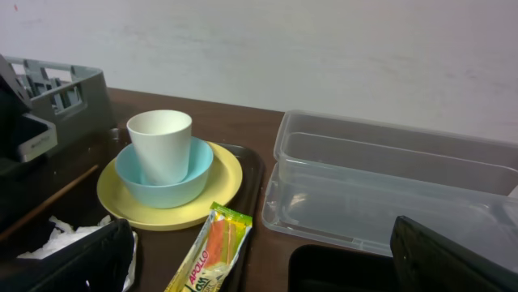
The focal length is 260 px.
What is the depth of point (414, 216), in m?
0.269
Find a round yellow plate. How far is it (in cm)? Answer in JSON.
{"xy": [148, 218], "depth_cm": 30.2}
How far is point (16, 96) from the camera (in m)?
0.169
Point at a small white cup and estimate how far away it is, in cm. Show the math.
Pixel: (166, 161)
Edge pixels: (134, 148), (189, 148)
Size in the image = 189 − 134 = 55 px
Actual size ≈ 6.2 cm
Distance = focal length × actual size / size in the image = 260 × 6.2 / 55 = 29.3 cm
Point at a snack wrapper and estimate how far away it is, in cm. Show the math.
Pixel: (211, 259)
Edge pixels: (193, 246), (232, 267)
Size in the image = √((232 − 193)² + (267 − 246)²) = 44 px
Actual size ≈ 4.3 cm
Distance = focal length × actual size / size in the image = 260 × 4.3 / 44 = 25.4 cm
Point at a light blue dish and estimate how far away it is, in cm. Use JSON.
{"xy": [163, 197], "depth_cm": 29.7}
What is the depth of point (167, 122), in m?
0.341
